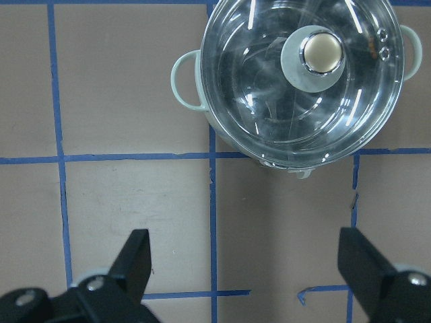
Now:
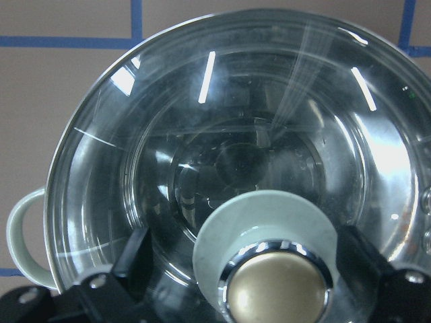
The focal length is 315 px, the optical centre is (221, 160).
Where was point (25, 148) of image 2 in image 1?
[137, 67]
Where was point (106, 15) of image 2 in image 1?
out of view
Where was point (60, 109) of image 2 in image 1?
[160, 41]
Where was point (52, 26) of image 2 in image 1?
out of view
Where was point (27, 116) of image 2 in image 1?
[139, 46]
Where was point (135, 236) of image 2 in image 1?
on the gripper
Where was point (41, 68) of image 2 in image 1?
[149, 15]
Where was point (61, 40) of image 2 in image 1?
out of view
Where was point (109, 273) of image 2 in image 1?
on the gripper
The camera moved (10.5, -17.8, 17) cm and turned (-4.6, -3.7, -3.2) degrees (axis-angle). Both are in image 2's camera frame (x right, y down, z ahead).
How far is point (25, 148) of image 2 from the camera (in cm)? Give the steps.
In image 1: (137, 67)
Lens distortion: small
Corrected for the turn = (137, 67) rotated by (4.6, 3.7, 3.2) degrees = (162, 36)
Disparity in x = 162 - 25 = 137 px
Pixels from centre = 162 - 221 = -59 px
Depth = (focal length · move right - pixels from centre · move ahead) / disparity = (315 · 10.5 - (-59) · 17) / 137 = (3307.5 - (-1003)) / 137 = 4310.5 / 137 = 31.5 cm
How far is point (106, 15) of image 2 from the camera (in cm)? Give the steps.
In image 1: out of view, so can't triangulate
Depth by eye ≈ 28.7 cm
